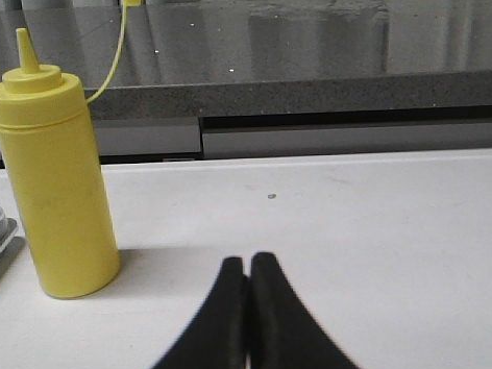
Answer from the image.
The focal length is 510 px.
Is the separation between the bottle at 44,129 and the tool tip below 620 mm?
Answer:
Yes.
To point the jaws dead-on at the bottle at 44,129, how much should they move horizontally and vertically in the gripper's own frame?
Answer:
Left 138 mm; down 33 mm.
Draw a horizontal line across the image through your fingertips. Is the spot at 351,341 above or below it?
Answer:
Below.
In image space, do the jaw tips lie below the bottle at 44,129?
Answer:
Yes.
